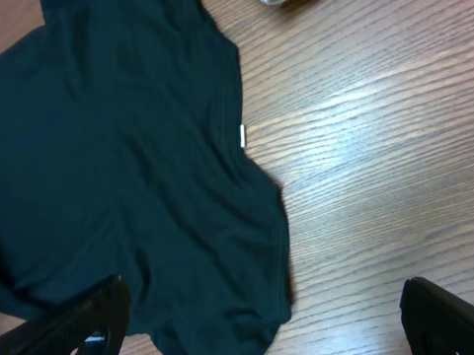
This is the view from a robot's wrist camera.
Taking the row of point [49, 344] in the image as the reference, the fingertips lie above it.
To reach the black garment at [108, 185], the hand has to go left.
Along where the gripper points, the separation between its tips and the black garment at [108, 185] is 12.4 inches.
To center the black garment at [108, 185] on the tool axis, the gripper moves 8.5 inches to the left and 4.8 inches down.
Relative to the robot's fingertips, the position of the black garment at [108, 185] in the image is higher.
